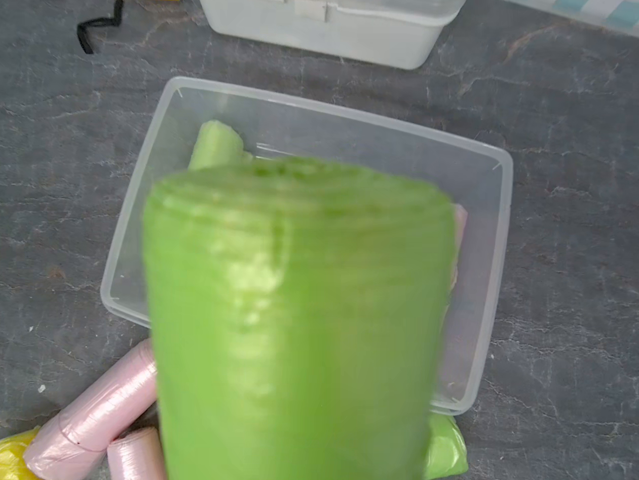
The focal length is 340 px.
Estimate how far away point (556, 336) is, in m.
0.333
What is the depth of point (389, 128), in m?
0.288
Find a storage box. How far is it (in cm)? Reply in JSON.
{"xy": [280, 124], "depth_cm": 31.7}
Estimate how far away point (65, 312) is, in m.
0.363
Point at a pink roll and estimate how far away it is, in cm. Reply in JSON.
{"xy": [64, 453], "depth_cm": 29.6}
